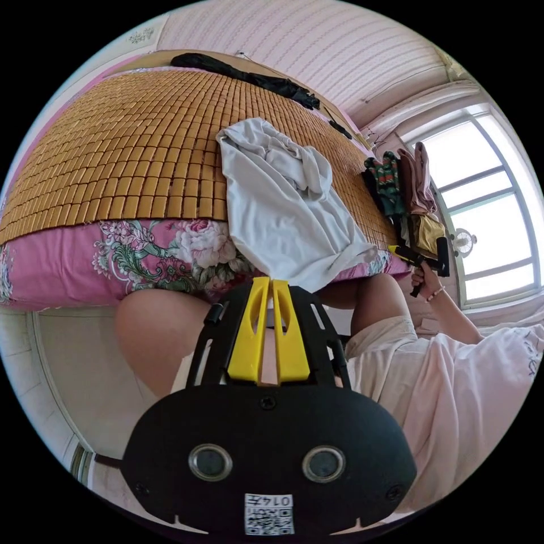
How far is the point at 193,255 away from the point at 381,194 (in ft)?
3.150

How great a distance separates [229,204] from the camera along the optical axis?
0.896 feet

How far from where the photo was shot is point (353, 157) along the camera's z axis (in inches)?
30.74

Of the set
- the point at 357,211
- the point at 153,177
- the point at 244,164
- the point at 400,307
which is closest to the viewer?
the point at 153,177

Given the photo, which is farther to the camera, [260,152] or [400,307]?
[400,307]

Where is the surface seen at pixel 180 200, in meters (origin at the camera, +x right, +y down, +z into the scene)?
(-0.166, -0.136, 0.237)

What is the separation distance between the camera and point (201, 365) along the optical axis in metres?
0.063

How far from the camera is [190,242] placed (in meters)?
0.244

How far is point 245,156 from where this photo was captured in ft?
0.925

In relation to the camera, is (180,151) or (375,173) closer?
(180,151)

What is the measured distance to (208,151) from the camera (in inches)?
10.93

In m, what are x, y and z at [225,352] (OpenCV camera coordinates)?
(-0.022, 0.034, 0.067)

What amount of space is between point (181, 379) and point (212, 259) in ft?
0.758

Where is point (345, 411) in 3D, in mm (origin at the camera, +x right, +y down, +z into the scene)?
(26, 48, 41)

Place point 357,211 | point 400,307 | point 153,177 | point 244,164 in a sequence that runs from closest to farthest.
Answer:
point 153,177 < point 244,164 < point 400,307 < point 357,211

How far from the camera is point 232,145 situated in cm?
29.8

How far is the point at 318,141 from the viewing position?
0.577 m

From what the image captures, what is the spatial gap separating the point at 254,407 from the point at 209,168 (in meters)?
0.382

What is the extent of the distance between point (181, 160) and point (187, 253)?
210 mm

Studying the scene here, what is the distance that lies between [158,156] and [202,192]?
142 millimetres

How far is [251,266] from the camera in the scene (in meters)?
0.306

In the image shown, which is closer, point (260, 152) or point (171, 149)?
point (171, 149)

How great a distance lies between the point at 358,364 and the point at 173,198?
48.1 cm
